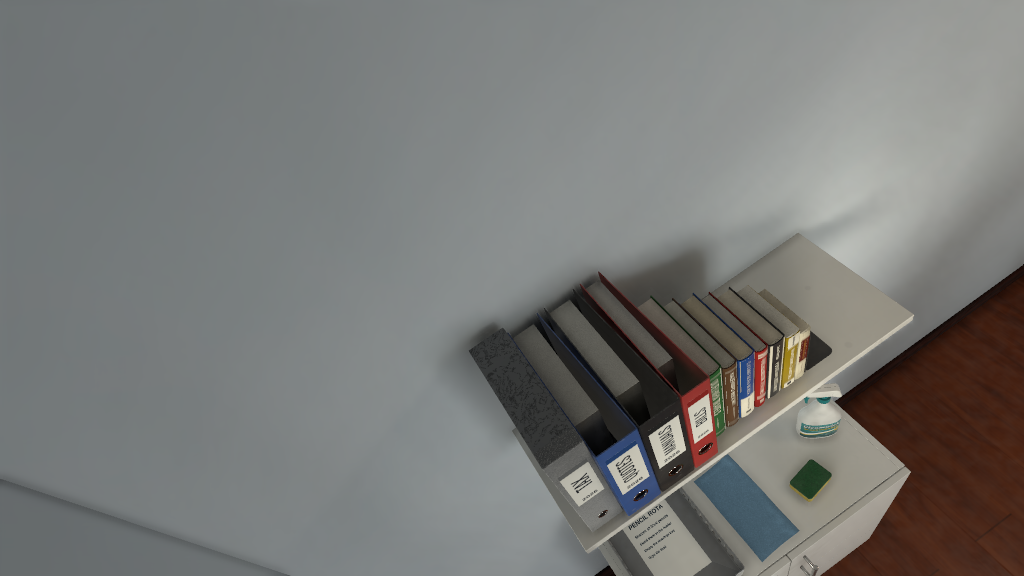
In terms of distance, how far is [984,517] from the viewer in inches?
82.94

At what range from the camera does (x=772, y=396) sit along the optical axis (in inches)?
46.08

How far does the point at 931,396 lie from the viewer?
2385 mm

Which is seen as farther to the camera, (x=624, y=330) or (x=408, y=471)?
(x=408, y=471)

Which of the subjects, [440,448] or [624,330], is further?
[440,448]

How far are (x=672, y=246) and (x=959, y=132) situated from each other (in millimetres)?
882

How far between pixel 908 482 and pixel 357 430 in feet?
7.18

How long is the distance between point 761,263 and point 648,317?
0.45 meters

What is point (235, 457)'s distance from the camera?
3.102 ft

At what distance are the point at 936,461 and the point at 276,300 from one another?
98.37 inches

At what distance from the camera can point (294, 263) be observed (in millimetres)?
773

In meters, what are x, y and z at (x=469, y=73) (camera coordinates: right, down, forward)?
(-0.052, -0.262, 0.724)

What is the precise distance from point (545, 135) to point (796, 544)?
1.33 m

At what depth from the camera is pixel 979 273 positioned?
7.431 ft

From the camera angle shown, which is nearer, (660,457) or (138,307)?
(138,307)

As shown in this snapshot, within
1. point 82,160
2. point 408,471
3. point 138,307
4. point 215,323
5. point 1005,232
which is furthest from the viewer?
point 1005,232

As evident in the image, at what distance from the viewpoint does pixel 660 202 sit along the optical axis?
1060 mm

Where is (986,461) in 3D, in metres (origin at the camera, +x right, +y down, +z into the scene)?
(1.762, 0.644, 2.201)

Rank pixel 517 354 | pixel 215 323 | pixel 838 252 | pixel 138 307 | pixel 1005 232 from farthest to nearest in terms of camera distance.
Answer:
pixel 1005 232 → pixel 838 252 → pixel 517 354 → pixel 215 323 → pixel 138 307

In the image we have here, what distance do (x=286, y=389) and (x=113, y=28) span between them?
54.0cm

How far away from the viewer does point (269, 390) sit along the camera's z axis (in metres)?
0.89

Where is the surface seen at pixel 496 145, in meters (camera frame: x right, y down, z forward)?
(-0.021, -0.195, 0.810)

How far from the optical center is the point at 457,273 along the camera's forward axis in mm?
927
